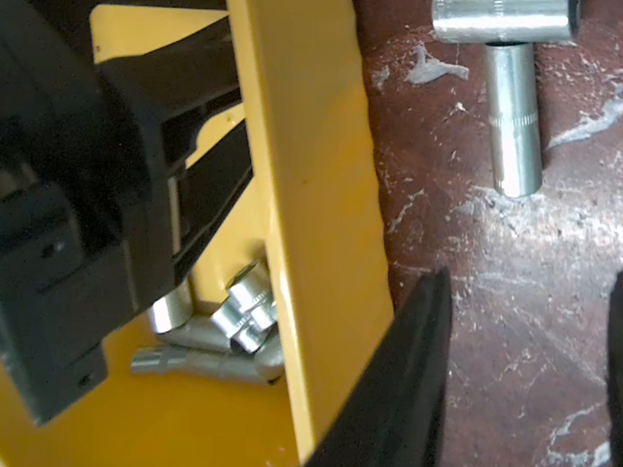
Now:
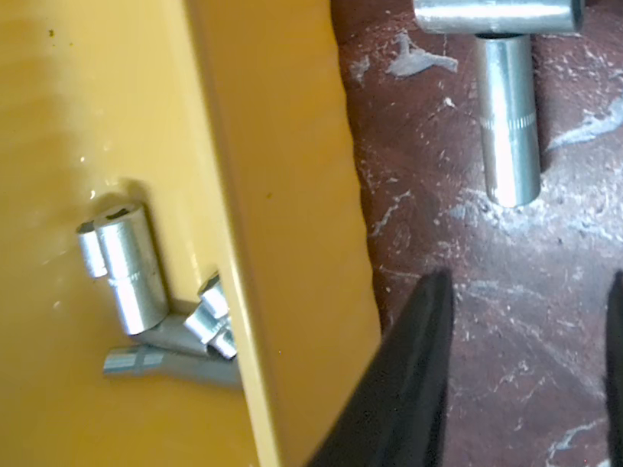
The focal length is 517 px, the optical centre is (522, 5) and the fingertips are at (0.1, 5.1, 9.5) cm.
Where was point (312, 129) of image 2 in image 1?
[339, 134]
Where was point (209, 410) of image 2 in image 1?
[231, 406]
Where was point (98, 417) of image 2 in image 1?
[128, 415]
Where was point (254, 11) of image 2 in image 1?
[298, 21]
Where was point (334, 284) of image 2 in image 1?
[354, 280]
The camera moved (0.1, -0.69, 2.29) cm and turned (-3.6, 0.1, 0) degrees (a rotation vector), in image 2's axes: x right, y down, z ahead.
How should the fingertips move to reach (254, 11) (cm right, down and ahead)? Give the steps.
Same point in image 1: (298, 21)
Lens distortion: small
Corrected for the turn = (298, 21) rotated by (3.6, -0.1, 0) degrees = (297, -11)
Shift in x = 297 - 254 = 43 px
Pixels from centre = 297 - 522 = -225 px
Depth = (focal length × move right - pixels from centre × move ahead) / shift = (517 × 0.1 - (-225) × 2.29) / 43 = (51.7 - (-515.25)) / 43 = 566.95 / 43 = 13.2 cm
Right of the camera = (x - centre x) × depth / focal length = (254 - 522) × 13.2 / 517 = -6.8 cm
Down from the camera = (y - centre y) × depth / focal length = (11 - 5) × 13.2 / 517 = 0.2 cm
Offset = (right, down, depth) - fingertips = (-6.8, 0.2, 13.2) - (0.1, 5.1, 9.5) = (-6.9, -4.9, 3.7) cm
If I closed now, would that point be between the fingertips? no
